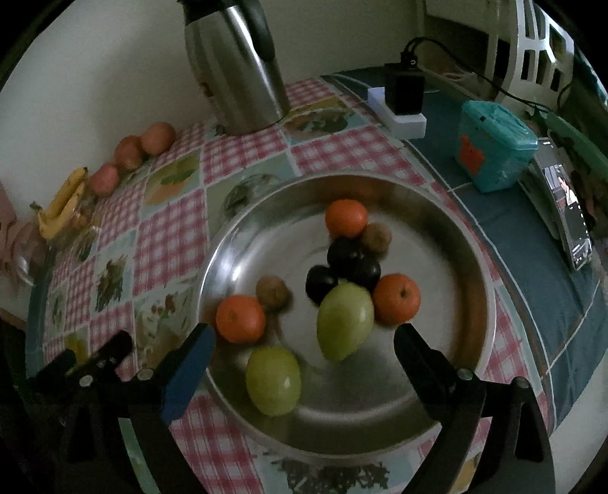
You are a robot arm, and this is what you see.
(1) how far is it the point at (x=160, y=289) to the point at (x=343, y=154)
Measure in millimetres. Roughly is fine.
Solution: 270 mm.
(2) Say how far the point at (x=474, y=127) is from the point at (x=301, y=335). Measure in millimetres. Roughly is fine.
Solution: 267 mm.
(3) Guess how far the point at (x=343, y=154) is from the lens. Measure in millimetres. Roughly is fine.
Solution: 261 mm.
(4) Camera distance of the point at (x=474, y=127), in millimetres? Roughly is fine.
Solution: 161 mm.
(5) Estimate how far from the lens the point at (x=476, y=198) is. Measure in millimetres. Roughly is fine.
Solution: 202 mm.
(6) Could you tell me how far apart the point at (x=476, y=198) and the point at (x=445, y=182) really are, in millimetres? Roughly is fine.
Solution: 41 mm.
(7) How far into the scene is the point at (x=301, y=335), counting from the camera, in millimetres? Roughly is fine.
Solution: 182 mm.
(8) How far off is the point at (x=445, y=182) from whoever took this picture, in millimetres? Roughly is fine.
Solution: 218 mm.
